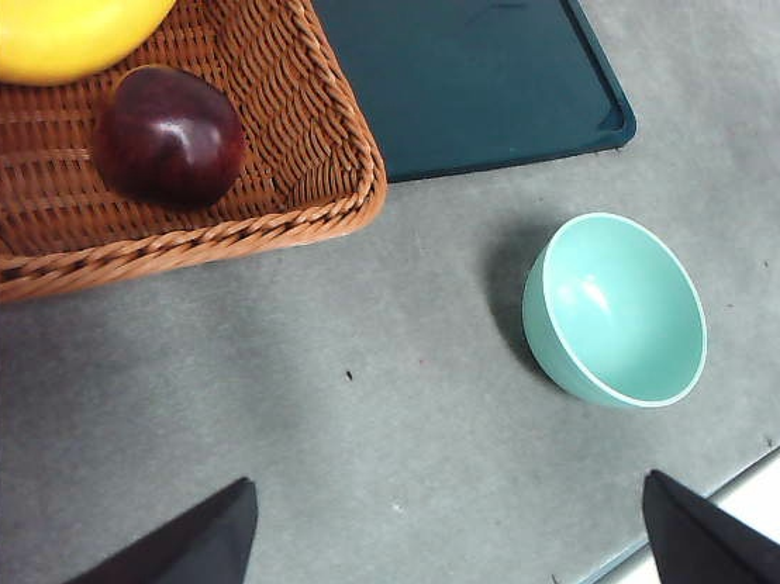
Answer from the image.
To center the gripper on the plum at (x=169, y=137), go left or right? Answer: The plum at (x=169, y=137)? left.
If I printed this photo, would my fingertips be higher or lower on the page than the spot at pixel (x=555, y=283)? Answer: In the photo, the fingertips appear lower than the spot at pixel (x=555, y=283).
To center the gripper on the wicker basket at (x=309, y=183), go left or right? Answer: The wicker basket at (x=309, y=183)? left.
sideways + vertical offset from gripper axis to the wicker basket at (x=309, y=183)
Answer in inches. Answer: The gripper should go 2.9 in left and 1.2 in up.
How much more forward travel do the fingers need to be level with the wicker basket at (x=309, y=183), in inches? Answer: Approximately 9.1 in.
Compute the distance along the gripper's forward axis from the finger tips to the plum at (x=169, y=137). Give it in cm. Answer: Roughly 16.9 cm.
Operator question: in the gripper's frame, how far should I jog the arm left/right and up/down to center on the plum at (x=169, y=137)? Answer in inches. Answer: The in-plane displacement from the gripper axis to the plum at (x=169, y=137) amounts to 4.6 in left and 2.2 in up.
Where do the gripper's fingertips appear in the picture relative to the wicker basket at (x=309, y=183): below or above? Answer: In the picture, the gripper's fingertips are below the wicker basket at (x=309, y=183).
